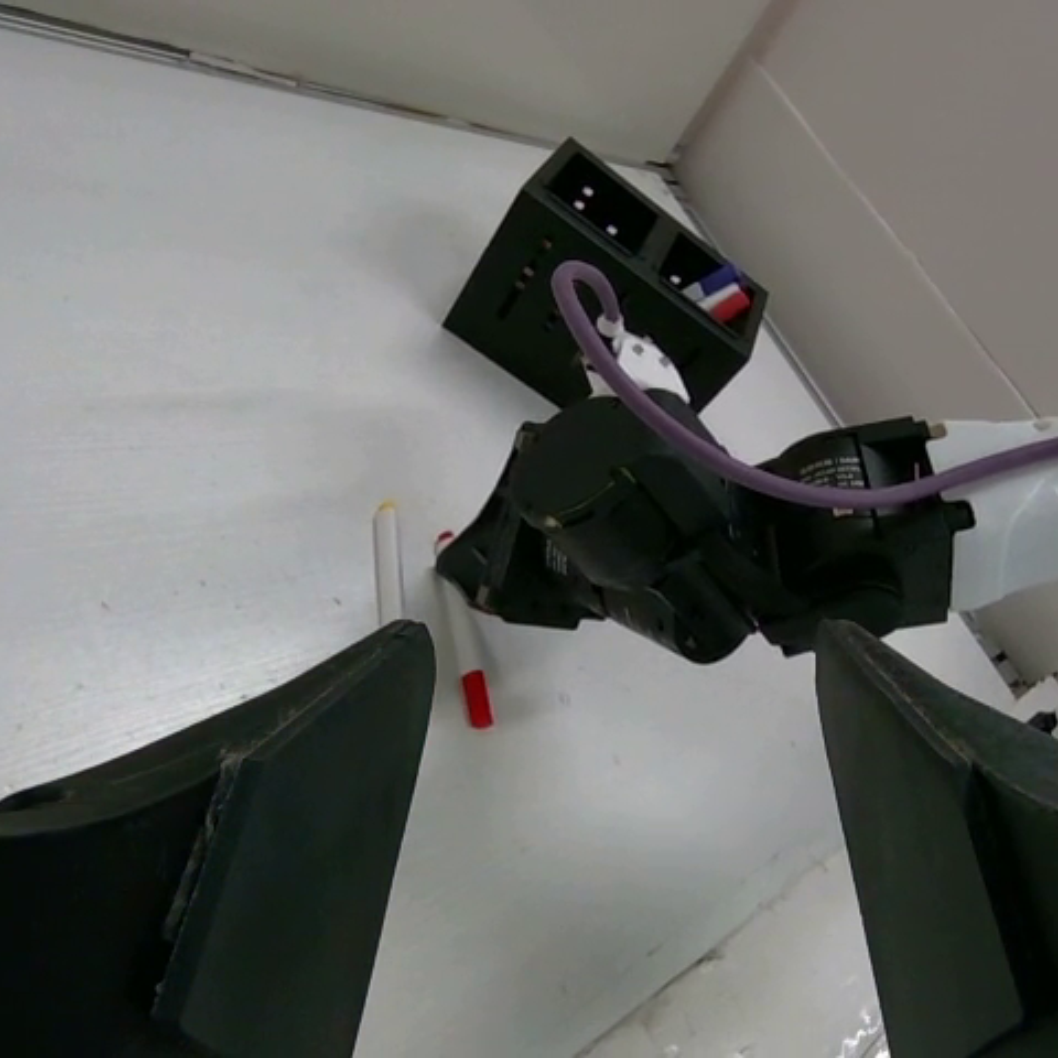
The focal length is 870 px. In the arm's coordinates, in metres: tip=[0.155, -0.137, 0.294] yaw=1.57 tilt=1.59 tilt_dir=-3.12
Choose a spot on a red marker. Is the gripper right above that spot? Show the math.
Red marker: pixel (463, 662)
Where the gripper would land: (236, 986)
Offset right in the picture ≈ 0.068 m
Offset up in the picture ≈ 0.172 m
Picture right, in the arm's axes = (cos(yaw), sin(yaw)) = (cos(1.57), sin(1.57)) = (0.001, 1.000)
Picture up, in the arm's axes = (-sin(yaw), cos(yaw)) = (-1.000, 0.001)
Move = offset right · picture right + offset up · picture up = 0.068 · (0.001, 1.000) + 0.172 · (-1.000, 0.001) = (-0.172, 0.068) m
New position = tip + move = (0.155, -0.137) + (-0.172, 0.068) = (-0.017, -0.069) m
Distance to move = √((-0.172)² + 0.068²) = 0.185 m
Lined up (within 0.02 m)? 0.185 ≥ 0.02, so no
